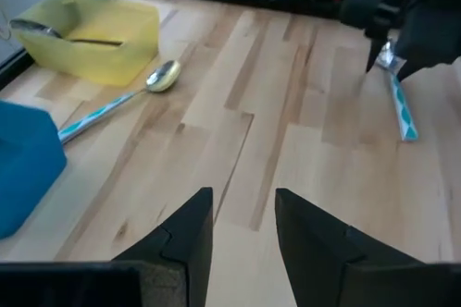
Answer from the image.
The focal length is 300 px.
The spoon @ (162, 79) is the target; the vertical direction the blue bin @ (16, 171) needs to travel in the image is up.
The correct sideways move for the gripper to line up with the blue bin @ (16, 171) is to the left.
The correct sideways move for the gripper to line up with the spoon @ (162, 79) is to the left.
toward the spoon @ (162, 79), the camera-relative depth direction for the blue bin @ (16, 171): farther
